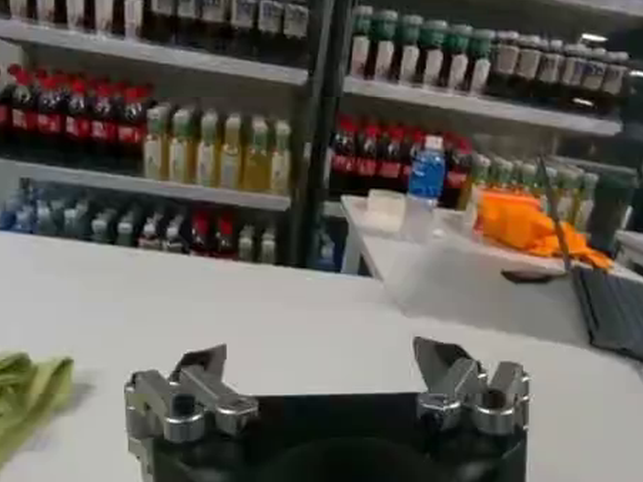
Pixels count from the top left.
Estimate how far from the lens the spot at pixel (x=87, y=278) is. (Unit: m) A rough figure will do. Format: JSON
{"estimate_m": 0.56}
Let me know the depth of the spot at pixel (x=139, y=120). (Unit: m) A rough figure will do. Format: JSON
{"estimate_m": 1.33}
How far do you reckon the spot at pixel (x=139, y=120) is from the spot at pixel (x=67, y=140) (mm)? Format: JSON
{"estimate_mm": 209}
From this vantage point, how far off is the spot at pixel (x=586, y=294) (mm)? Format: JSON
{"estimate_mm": 769}
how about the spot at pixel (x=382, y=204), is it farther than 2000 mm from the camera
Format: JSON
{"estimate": false}
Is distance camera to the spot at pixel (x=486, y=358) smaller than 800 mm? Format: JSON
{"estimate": true}
